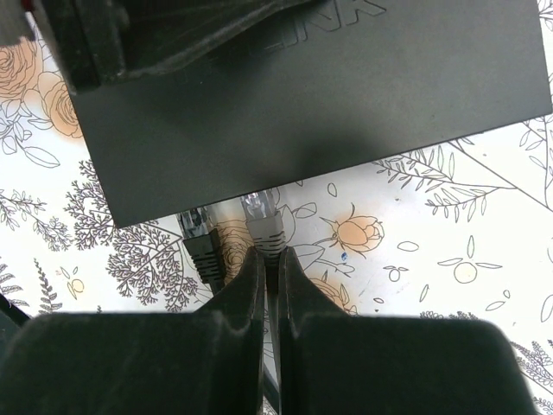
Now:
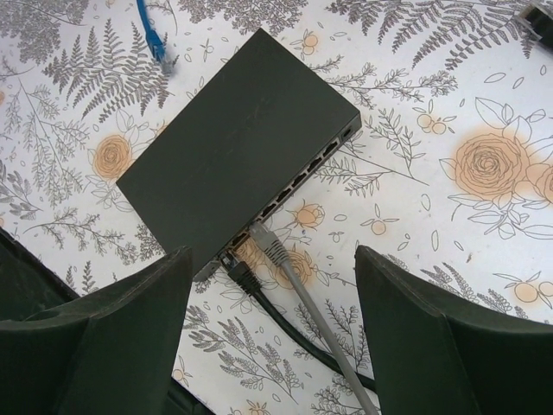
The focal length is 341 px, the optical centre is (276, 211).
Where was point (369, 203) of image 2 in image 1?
[461, 233]
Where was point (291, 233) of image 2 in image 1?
[323, 255]
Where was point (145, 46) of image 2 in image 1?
out of view
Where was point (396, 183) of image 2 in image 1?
[515, 210]
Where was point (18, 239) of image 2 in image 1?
out of view
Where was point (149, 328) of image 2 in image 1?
on the gripper
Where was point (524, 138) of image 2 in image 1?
out of view
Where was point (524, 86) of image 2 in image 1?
out of view
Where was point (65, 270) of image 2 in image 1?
out of view
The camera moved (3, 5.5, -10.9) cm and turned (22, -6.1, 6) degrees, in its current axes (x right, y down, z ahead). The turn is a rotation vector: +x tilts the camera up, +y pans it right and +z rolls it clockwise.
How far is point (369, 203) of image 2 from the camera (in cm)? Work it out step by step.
Match in image 1: (461, 233)
Lens distortion: small
With the camera's turn undone = (461, 233) rotated by (-22, 6.1, -6) degrees = (542, 356)
Disparity in x = 542 - 369 = 173 px
Pixels from centre = 542 - 276 = 266 px
Depth = (focal length × move right - pixels from centre × move ahead) / disparity = (341 × 3 - 266 × (-10.9)) / 173 = (1023 - (-2899.4)) / 173 = 3922.4 / 173 = 22.7 cm
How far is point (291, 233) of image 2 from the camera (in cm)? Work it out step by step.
Match in image 1: (323, 255)
Lens distortion: small
With the camera's turn undone = (323, 255) rotated by (-22, 6.1, -6) degrees = (383, 397)
Disparity in y = 397 - 233 = 164 px
Pixels from centre = 397 - 211 = 186 px
Depth = (focal length × move down - pixels from centre × move ahead) / disparity = (341 × 5.5 - 186 × (-10.9)) / 164 = (1875.5 - (-2027.4)) / 164 = 3902.9 / 164 = 23.8 cm
